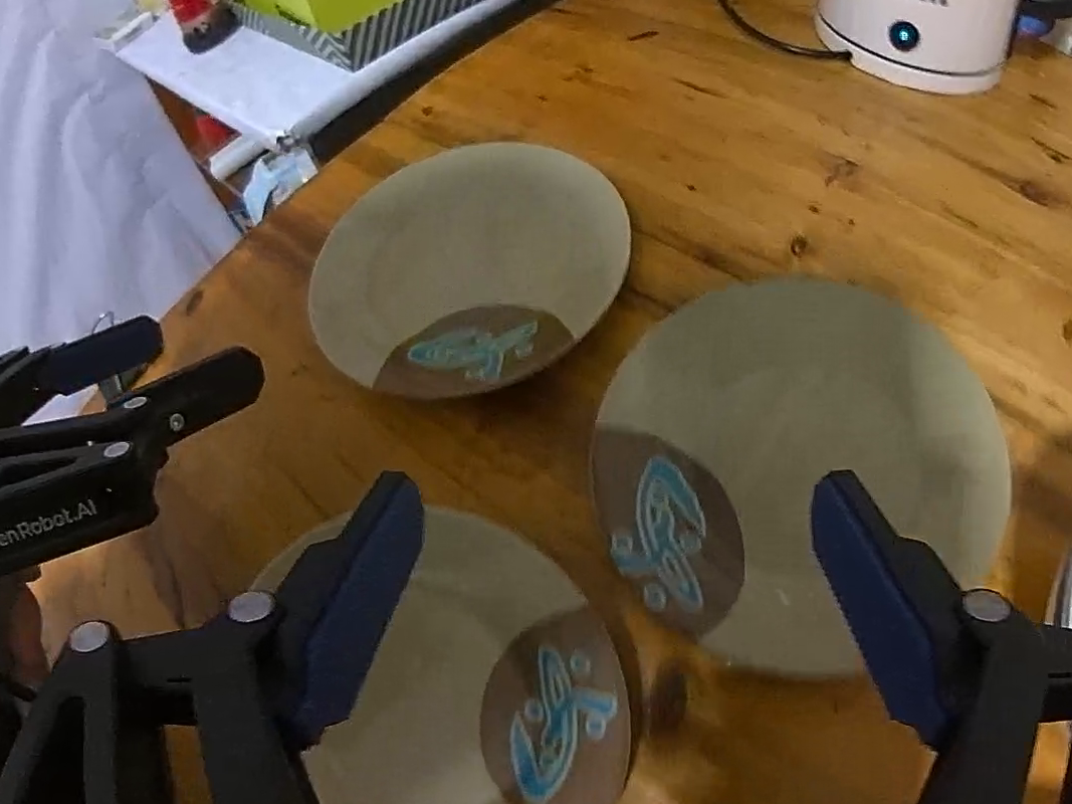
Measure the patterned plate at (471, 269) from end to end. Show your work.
True size: about 14.9 cm
Opposite edges: (312, 327), (627, 214)
Apparent size = sqrt((627 - 312)^2 + (327 - 214)^2) = 335 px
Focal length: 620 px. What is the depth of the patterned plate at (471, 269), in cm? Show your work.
Distance = focal length * true size / apparent size = 620 * 14.9 / 335 = 27.6 cm
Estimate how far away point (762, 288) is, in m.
0.240
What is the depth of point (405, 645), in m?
0.183
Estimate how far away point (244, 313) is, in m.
0.286
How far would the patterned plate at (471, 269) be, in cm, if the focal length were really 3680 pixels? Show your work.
Distance = focal length * true size / apparent size = 3680 * 14.9 / 335 = 163.7 cm
